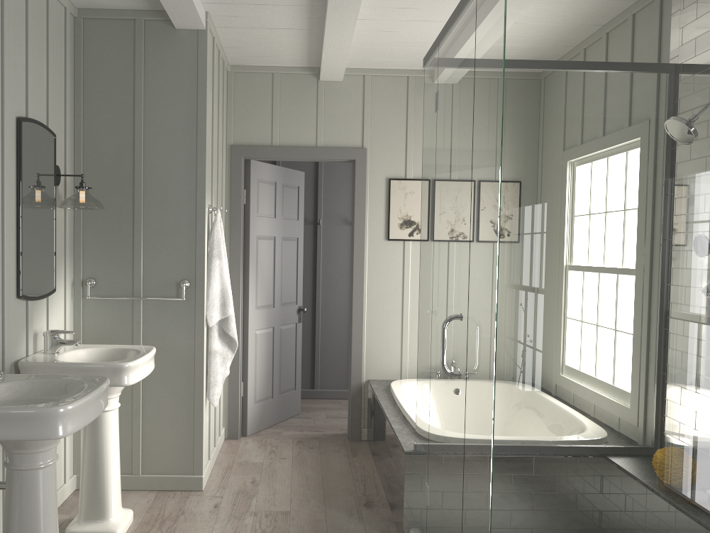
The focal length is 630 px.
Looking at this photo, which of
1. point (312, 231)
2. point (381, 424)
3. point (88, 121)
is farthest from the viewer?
point (312, 231)

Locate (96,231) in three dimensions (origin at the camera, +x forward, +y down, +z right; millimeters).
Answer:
(3552, -202, -1501)

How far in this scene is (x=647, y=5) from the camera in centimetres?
187

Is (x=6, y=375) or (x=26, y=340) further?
(x=26, y=340)

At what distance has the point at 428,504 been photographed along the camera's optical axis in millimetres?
2751

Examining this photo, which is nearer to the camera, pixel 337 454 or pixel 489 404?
pixel 489 404

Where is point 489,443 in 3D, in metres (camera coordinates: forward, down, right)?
(1.90, 0.53, 0.40)

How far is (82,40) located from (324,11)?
54.8 inches

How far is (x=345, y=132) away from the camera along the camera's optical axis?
15.4 feet

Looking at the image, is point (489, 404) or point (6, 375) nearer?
point (489, 404)

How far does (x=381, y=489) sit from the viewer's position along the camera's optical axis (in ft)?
12.4

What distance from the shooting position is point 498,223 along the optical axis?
6.10 ft

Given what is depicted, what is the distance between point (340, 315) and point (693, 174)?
171 inches

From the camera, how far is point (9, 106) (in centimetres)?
272

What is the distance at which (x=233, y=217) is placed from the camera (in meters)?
4.60

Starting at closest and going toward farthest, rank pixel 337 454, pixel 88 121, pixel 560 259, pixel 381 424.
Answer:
pixel 560 259 < pixel 88 121 < pixel 381 424 < pixel 337 454

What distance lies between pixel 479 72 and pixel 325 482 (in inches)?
107

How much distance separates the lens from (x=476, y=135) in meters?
2.10

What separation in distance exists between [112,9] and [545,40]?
2.67 meters

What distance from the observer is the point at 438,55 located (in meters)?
2.72

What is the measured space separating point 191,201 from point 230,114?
1.25m

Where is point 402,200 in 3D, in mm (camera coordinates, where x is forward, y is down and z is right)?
(4715, -491, 352)

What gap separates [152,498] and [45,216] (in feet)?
5.51
